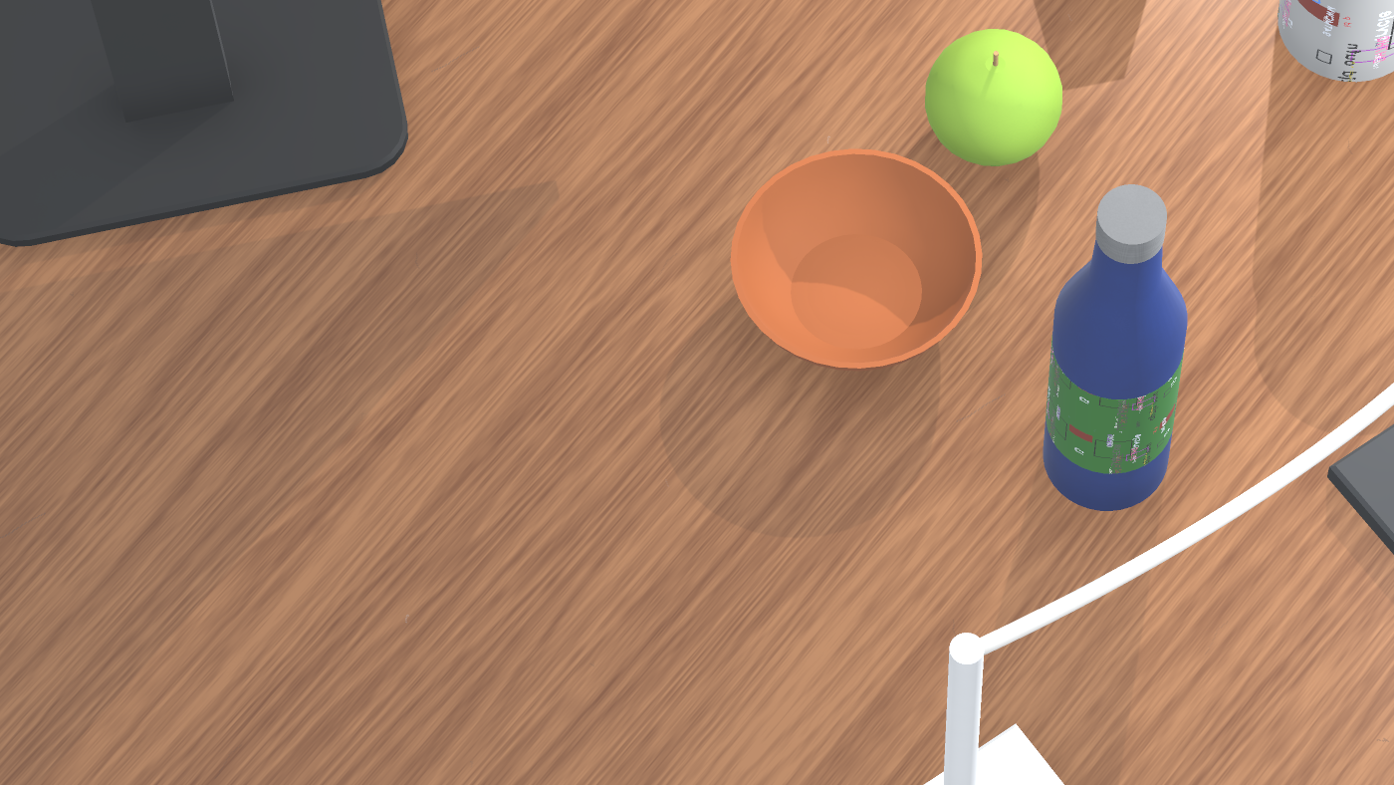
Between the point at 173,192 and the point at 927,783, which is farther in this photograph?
the point at 173,192

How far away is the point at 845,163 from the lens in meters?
2.132

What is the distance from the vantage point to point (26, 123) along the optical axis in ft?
7.168

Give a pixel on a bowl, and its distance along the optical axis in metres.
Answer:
(856, 259), 2.140 metres

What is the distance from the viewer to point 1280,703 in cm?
202.8

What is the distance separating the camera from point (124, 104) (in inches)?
85.35

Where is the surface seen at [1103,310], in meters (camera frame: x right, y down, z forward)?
(0.180, -0.036, 1.931)

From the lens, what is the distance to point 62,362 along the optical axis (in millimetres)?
2132

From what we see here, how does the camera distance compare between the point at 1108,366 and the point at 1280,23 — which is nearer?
the point at 1108,366

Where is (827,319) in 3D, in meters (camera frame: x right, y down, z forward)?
(0.064, -0.036, 2.125)

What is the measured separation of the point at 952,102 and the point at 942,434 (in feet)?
0.536

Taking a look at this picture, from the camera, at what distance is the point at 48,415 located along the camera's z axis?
2119mm

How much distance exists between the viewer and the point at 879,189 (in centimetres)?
213.8

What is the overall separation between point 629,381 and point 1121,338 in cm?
28.5

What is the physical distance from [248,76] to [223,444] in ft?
0.665

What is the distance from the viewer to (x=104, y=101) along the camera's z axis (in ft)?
7.182

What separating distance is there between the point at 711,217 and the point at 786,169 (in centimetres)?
5.4

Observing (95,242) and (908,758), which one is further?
(95,242)
